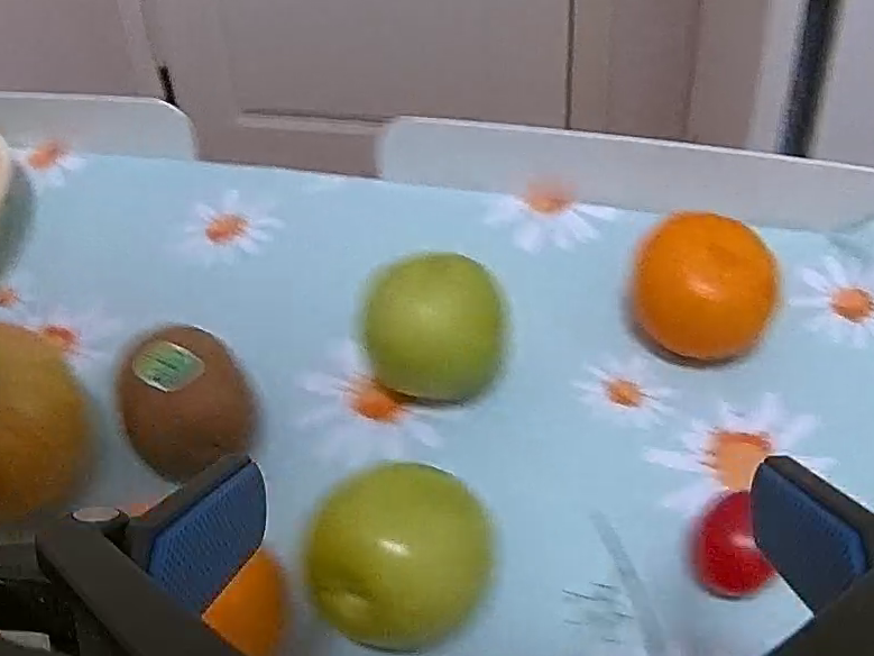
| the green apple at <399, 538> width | 5.1 centimeters |
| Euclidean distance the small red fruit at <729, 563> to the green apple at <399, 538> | 9.9 centimeters |
